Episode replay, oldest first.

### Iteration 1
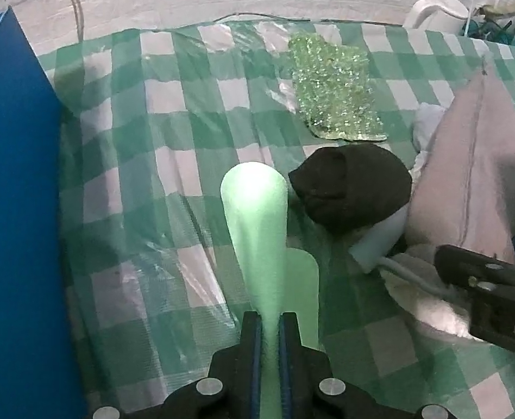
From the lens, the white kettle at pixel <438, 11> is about 0.617 m away.

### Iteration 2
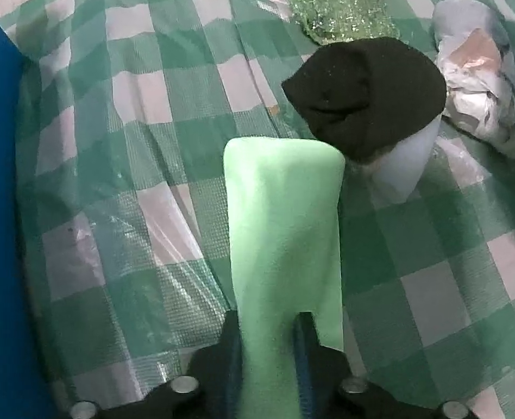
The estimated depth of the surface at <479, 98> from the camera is 0.143 m.
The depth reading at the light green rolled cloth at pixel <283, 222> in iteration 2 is 0.121 m.
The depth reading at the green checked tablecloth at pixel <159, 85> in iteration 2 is 0.160 m.
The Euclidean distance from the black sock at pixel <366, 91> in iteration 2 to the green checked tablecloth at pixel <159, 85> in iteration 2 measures 0.103 m.
